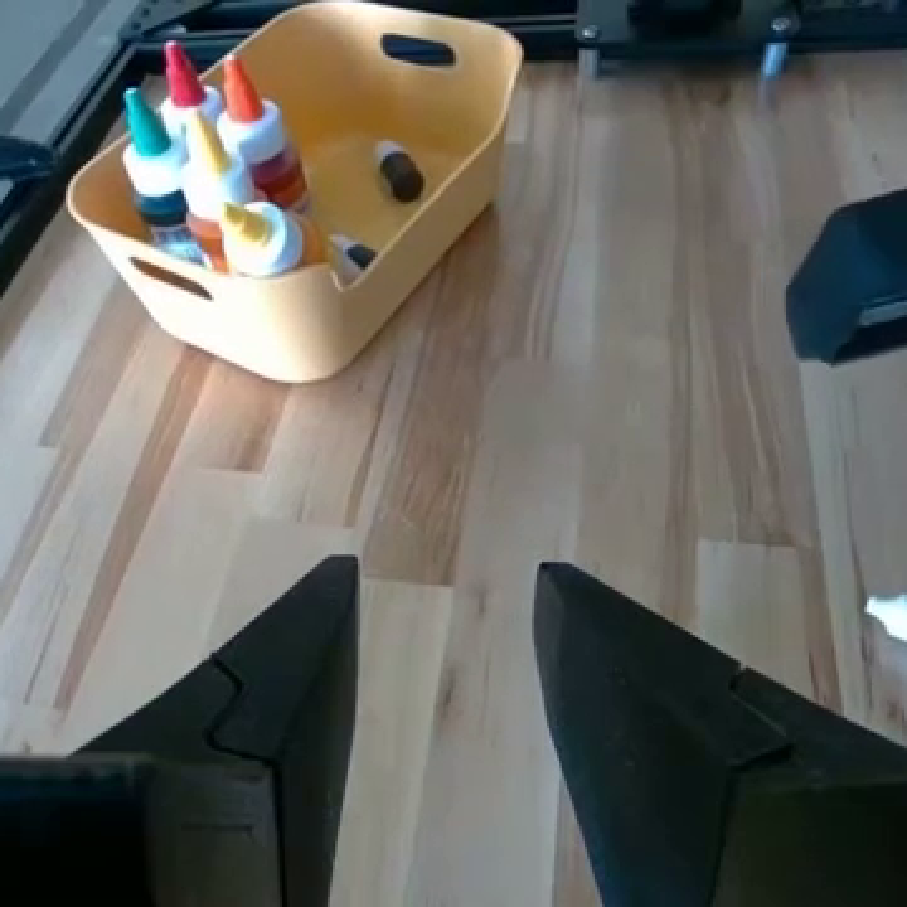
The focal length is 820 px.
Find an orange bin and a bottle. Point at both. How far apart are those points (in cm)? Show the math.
Orange bin: at (290, 323), depth ≈ 34.1 cm
Bottle: at (250, 124), depth ≈ 34.1 cm
Gap across the image ≈ 8.5 cm
Depth gap = 34.1 − 34.1 = 0.0 cm
Straight-line distance = √(gap across the image² + depth gap²) = √(8.5² + 0.0²) = 8.5 cm
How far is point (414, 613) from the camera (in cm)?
30.6
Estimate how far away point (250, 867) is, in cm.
5.3
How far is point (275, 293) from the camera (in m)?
0.326
